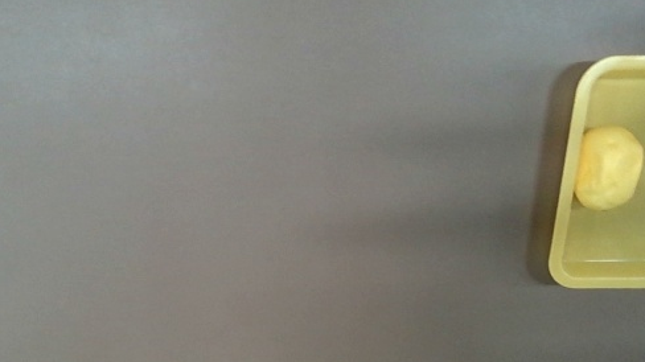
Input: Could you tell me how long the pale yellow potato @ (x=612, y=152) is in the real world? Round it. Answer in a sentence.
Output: Based on the photo, the length of the pale yellow potato @ (x=612, y=152) is estimated at 4 inches.
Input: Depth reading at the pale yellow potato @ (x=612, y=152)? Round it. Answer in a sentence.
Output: The pale yellow potato @ (x=612, y=152) is at a depth of 22 inches.
